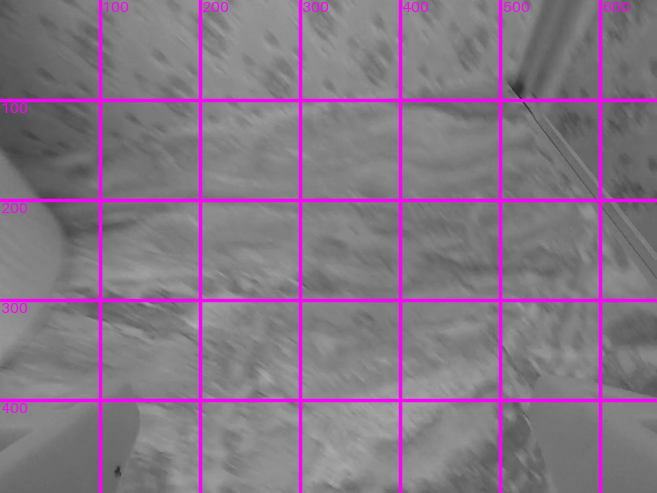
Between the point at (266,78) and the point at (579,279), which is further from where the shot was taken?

point at (266,78)

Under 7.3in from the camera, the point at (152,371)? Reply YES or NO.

NO

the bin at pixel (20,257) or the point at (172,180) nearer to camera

bin at pixel (20,257)

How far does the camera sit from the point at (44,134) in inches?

17.9

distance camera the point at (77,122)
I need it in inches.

17.7

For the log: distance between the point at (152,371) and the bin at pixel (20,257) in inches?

5.3

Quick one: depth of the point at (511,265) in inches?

13.3

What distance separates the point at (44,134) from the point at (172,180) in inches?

6.9

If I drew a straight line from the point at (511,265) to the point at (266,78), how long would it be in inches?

12.8

